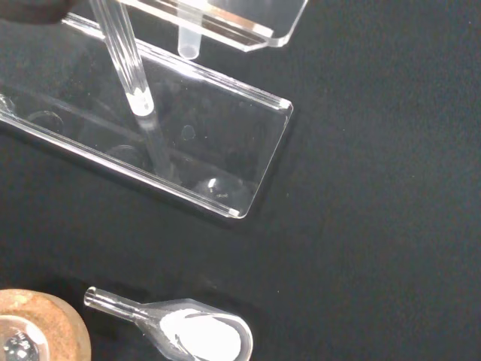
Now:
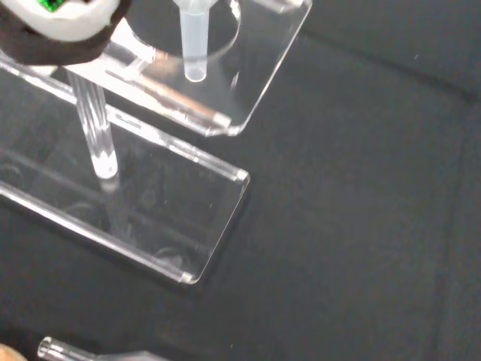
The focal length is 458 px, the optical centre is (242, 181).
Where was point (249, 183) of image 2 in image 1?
[292, 113]
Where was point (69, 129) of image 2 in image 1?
[103, 69]
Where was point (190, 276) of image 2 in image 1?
[237, 211]
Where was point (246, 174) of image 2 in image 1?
[289, 103]
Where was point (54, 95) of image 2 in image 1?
[83, 32]
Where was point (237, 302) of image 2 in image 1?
[287, 235]
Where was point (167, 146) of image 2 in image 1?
[204, 78]
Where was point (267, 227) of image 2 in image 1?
[314, 157]
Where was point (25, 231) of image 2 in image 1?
[71, 175]
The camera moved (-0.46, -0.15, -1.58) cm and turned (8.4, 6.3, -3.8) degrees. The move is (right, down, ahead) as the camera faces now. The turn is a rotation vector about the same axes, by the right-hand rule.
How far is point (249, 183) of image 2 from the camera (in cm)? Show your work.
In image 1: (292, 113)
Lens distortion: small
With the camera's turn undone = (292, 113) rotated by (-8.4, -6.3, 3.8) degrees = (243, 183)
Parallax in x = 243 - 249 = -6 px, too small to triangulate
Depth by eye: about 37.5 cm
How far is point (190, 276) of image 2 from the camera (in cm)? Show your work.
In image 1: (237, 211)
Lens distortion: small
With the camera's turn undone = (237, 211) rotated by (-8.4, -6.3, 3.8) degrees = (181, 278)
Parallax in x = 181 - 190 = -9 px, too small to triangulate
Depth by eye: about 33.4 cm
